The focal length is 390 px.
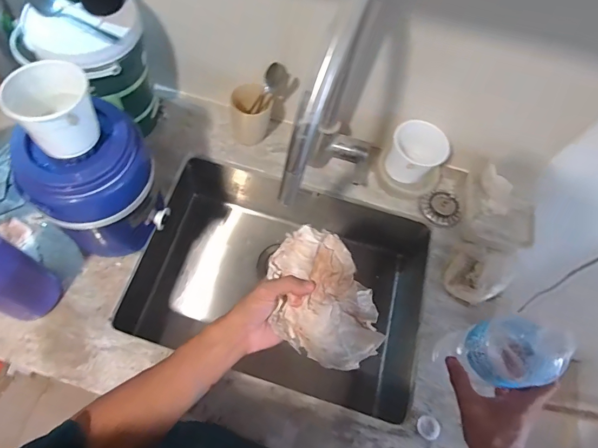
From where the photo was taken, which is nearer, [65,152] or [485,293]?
[65,152]

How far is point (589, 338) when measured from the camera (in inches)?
59.14

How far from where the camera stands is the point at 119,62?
1.937ft

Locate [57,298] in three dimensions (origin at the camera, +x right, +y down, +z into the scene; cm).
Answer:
(-39.2, 12.1, 59.4)

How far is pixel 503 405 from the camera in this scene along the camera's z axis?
0.49m

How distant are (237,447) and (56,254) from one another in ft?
1.41

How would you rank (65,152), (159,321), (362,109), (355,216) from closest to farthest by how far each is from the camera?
1. (65,152)
2. (362,109)
3. (159,321)
4. (355,216)

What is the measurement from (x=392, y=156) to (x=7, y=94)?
61.9 cm

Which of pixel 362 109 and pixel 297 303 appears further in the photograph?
pixel 362 109

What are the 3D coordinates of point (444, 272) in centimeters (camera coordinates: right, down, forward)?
(24.9, 8.5, 71.4)

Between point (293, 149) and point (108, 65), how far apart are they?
35.9 cm

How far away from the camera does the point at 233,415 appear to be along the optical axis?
58.1 centimetres

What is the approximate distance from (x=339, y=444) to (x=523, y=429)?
0.811ft

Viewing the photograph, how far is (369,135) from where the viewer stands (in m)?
0.80

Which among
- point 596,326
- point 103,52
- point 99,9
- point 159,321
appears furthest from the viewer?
point 596,326

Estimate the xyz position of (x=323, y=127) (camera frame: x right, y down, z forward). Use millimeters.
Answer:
(41, -168, 694)

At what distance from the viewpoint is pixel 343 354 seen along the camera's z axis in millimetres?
475

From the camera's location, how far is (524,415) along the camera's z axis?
0.48 metres

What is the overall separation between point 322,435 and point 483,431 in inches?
8.86

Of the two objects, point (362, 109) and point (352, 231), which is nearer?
point (362, 109)

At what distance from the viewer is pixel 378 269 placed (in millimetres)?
1064

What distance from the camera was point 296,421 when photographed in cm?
58.2

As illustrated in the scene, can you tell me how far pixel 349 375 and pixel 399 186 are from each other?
1.967 ft
